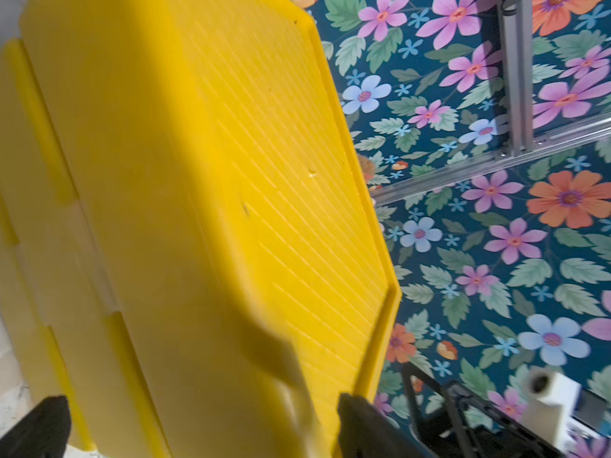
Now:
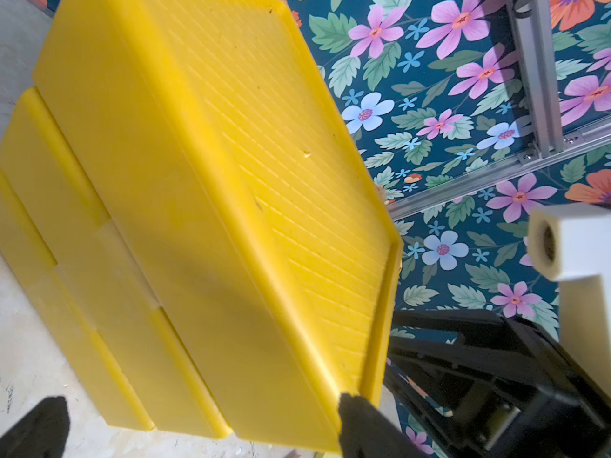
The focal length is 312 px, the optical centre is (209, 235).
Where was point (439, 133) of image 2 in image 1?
[427, 123]
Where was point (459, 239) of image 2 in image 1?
[434, 225]
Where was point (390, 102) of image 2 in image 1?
[388, 87]
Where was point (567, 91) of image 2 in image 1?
[541, 95]
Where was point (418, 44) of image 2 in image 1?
[418, 32]
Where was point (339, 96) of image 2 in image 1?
[343, 74]
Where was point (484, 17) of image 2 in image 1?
[477, 14]
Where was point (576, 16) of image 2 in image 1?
[554, 24]
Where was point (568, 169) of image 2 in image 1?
[535, 169]
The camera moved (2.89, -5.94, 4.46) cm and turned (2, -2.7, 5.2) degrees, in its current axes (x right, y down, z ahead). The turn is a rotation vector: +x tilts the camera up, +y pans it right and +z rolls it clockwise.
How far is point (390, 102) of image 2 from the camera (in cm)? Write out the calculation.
Match in image 1: (388, 87)
Lens distortion: small, but non-square pixels can throw off triangulation
Estimated depth ≈ 54.6 cm
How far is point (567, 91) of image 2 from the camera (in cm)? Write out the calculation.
Match in image 1: (541, 95)
Lens distortion: small, but non-square pixels can throw off triangulation
Estimated depth ≈ 53.2 cm
